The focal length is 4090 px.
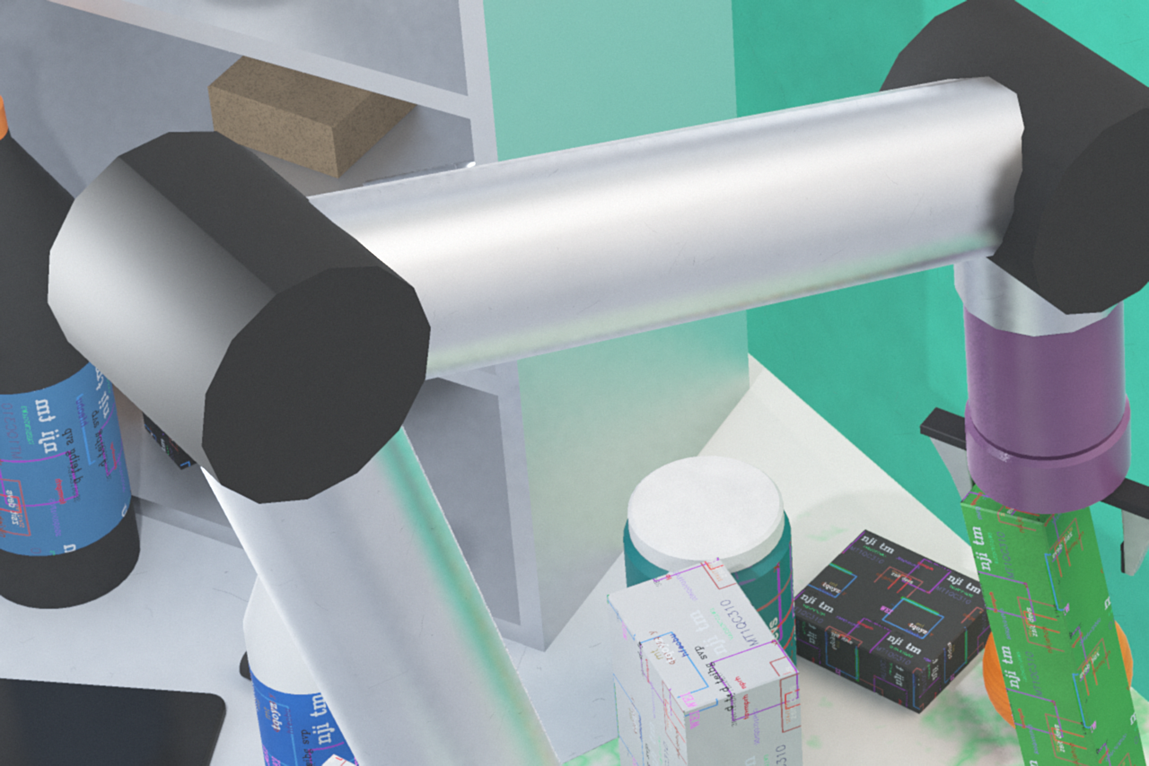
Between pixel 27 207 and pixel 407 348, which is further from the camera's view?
pixel 27 207

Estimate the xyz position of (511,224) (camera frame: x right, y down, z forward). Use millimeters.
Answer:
(-24, -59, 1530)

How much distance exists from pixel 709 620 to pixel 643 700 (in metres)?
0.054

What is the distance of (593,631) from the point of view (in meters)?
2.210

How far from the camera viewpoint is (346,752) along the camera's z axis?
6.740ft

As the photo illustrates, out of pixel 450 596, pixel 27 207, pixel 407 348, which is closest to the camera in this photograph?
pixel 407 348

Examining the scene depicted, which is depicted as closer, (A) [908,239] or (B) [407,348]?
(B) [407,348]

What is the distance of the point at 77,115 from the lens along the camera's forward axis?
7.485 ft

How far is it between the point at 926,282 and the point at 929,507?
19.3 cm

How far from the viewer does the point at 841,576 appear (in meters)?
2.189

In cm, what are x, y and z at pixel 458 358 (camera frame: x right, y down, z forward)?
(-4.3, -0.9, 153.0)

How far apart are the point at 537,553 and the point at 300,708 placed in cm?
18.7

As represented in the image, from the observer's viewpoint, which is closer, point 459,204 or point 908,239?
point 459,204

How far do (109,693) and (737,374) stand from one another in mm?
410

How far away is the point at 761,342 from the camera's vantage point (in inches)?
112.25

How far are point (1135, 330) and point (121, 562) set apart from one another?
0.617 metres

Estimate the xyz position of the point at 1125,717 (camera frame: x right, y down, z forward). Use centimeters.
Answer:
(26.3, 16.0, 195.7)

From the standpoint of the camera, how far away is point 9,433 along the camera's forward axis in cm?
217.0

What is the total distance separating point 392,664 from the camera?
1597 mm

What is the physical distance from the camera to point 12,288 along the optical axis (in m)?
2.108

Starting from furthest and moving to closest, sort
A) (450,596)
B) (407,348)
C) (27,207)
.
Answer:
(27,207) → (450,596) → (407,348)

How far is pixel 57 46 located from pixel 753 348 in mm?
698

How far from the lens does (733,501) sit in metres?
2.066
